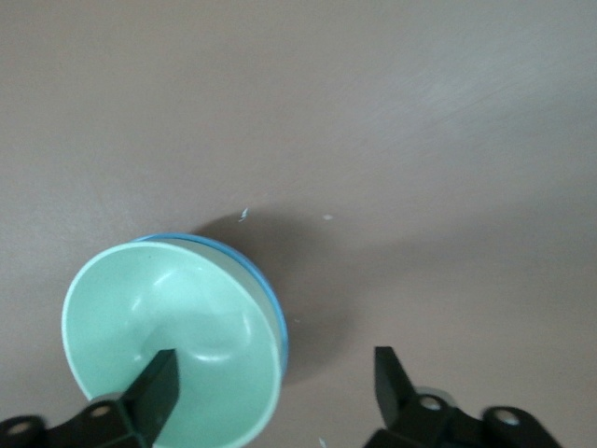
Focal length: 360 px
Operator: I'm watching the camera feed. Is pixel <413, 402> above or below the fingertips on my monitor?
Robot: Below.
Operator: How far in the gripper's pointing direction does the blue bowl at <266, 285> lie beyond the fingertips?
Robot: 5.6 centimetres.
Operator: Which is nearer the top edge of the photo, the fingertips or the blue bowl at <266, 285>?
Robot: The blue bowl at <266, 285>.
